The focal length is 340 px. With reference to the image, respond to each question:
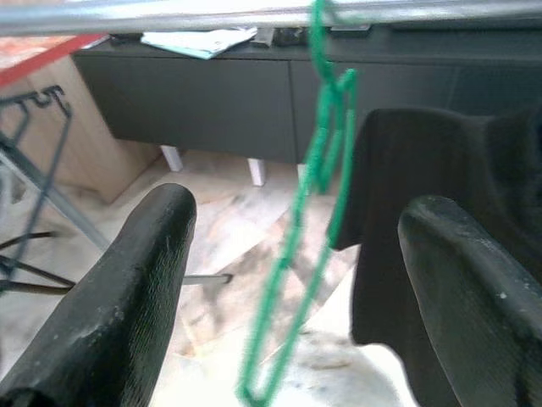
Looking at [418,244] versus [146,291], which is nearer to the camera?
[146,291]

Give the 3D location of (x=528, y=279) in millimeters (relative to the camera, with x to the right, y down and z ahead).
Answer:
(48, 14, 63)

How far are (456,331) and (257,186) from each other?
0.99 meters

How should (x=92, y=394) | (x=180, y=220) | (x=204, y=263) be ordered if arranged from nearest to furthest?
(x=92, y=394) < (x=180, y=220) < (x=204, y=263)

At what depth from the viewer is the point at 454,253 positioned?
0.07m

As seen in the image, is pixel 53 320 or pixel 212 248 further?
pixel 212 248

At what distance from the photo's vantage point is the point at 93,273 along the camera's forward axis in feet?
0.21

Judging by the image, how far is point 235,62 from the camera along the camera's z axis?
825 millimetres

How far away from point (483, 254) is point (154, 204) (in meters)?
0.07

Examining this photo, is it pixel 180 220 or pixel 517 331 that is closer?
pixel 517 331

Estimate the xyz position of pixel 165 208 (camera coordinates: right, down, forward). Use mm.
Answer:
(-27, 1, 85)

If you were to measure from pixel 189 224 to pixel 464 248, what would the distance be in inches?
2.60

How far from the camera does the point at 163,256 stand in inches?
2.80

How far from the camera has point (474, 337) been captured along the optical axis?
67 mm

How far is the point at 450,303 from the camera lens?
0.07 meters

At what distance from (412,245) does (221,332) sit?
79.4 centimetres

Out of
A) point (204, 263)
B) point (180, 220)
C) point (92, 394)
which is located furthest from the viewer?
point (204, 263)

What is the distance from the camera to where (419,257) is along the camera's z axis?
89 millimetres

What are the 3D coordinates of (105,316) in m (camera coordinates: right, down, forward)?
(-0.028, 0.018, 0.056)

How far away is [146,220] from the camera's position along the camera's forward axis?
78 mm

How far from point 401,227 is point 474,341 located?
0.130ft

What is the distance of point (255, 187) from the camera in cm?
105.7
